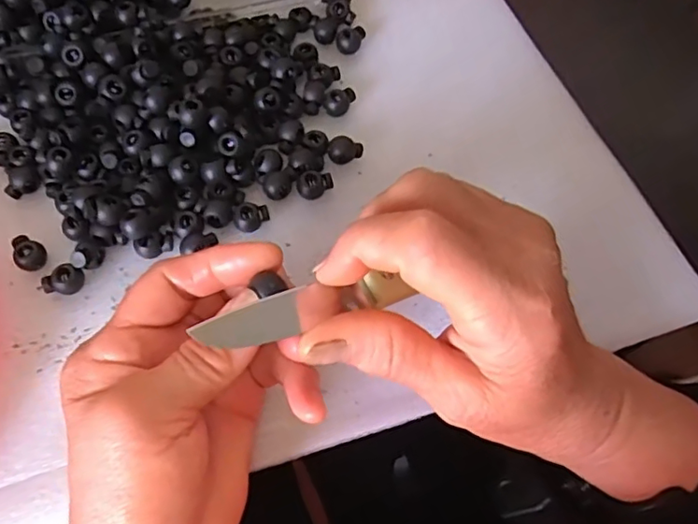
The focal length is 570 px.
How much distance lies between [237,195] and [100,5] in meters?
0.151

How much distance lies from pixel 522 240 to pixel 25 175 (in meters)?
0.260

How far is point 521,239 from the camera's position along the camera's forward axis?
206 mm

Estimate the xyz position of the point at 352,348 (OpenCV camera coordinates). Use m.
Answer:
(0.001, 0.031, 0.204)

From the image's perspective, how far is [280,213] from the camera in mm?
309

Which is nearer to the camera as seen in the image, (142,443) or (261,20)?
(142,443)

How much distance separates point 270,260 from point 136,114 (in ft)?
0.488

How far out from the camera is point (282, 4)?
0.363m

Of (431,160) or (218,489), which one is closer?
(218,489)

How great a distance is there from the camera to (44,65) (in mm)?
322

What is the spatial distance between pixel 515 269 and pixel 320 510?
321 mm

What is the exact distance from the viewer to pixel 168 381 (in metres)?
0.196

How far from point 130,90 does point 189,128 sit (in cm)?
4.4

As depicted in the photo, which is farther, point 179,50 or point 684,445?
point 179,50

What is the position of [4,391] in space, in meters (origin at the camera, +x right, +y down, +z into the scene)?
(-0.163, 0.061, 0.259)

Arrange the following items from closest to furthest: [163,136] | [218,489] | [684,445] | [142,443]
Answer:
[142,443]
[218,489]
[684,445]
[163,136]

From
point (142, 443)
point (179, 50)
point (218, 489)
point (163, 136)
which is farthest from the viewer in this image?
point (179, 50)

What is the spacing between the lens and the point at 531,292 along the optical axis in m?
0.188

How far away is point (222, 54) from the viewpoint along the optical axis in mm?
332

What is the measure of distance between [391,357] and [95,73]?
0.786 feet

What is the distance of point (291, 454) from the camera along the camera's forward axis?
0.256 meters

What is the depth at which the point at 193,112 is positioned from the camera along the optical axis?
11.67 inches

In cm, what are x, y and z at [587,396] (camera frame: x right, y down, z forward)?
(9.0, 5.1, 22.2)
